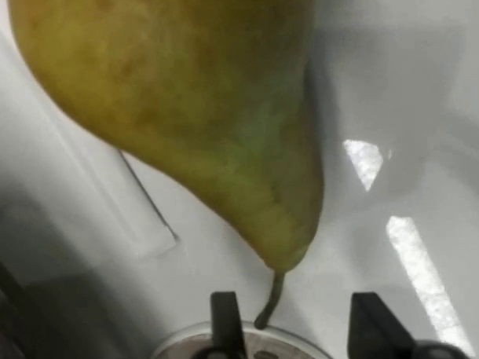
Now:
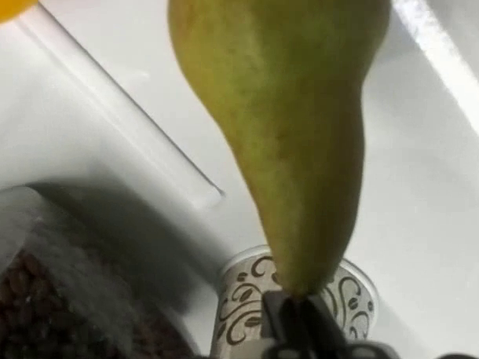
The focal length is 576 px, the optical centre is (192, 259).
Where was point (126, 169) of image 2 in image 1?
[46, 185]
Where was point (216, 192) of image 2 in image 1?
[168, 234]
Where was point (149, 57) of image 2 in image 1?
hidden
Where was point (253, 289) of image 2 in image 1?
out of view
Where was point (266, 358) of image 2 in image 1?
on the gripper
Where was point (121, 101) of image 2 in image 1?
hidden
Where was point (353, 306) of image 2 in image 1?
out of view
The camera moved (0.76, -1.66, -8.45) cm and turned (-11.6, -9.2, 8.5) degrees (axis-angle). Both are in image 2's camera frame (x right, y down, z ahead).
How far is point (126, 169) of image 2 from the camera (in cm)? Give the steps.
In image 1: (46, 185)
Lens distortion: small
Corrected for the turn = (46, 185) rotated by (11.6, 9.2, -8.5) degrees = (119, 82)
Shift in y = 82 − 169 = -87 px
Pixels from centre = 82 − 259 = -177 px
Depth = (focal length × move down − pixels from centre × move ahead) / shift = (576 × (-1.66) − (-177) × (-8.45)) / (-87) = (-956.16 − 1495.65) / (-87) = -2451.81 / (-87) = 28.2 cm
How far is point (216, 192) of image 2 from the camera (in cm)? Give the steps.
In image 1: (168, 234)
Lens distortion: small
Corrected for the turn = (168, 234) rotated by (11.6, 9.2, -8.5) degrees = (249, 111)
Shift in y = 111 − 192 = -81 px
Pixels from centre = 111 − 259 = -148 px
Depth = (focal length × move down − pixels from centre × move ahead) / shift = (576 × (-1.66) − (-148) × (-8.45)) / (-81) = (-956.16 − 1250.6) / (-81) = -2206.76 / (-81) = 27.2 cm
